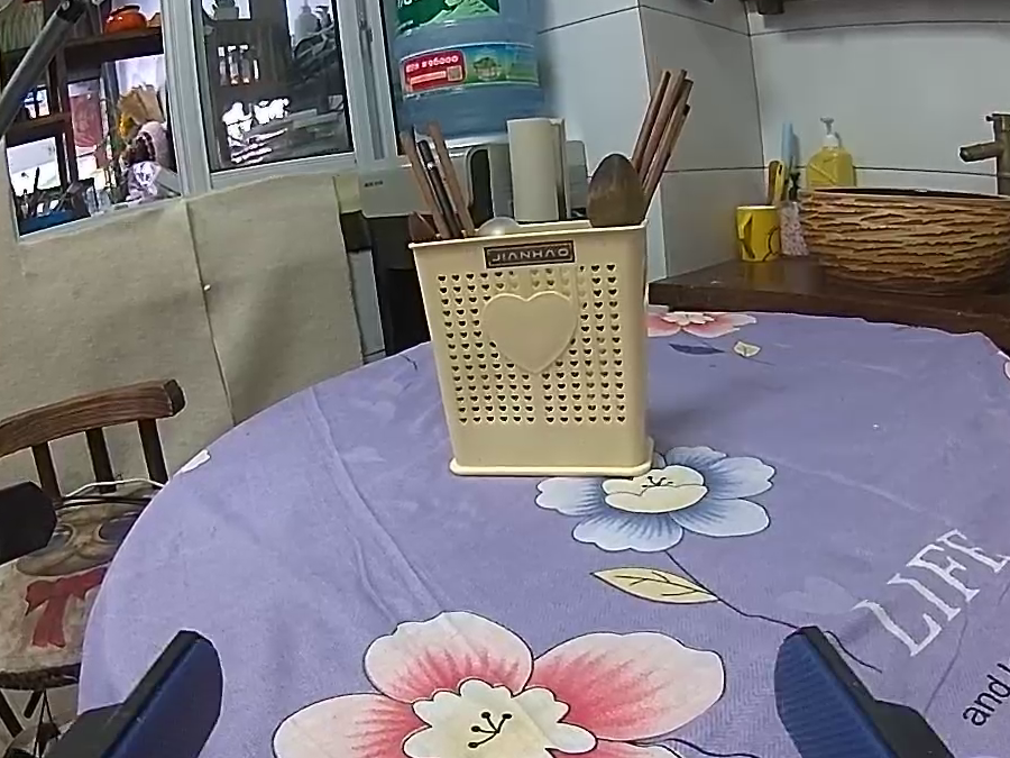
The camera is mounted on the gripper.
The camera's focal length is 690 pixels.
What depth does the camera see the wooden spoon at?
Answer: roughly 0.397 metres
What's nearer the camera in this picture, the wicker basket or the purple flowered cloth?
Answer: the purple flowered cloth
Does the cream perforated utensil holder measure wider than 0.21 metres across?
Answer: nope
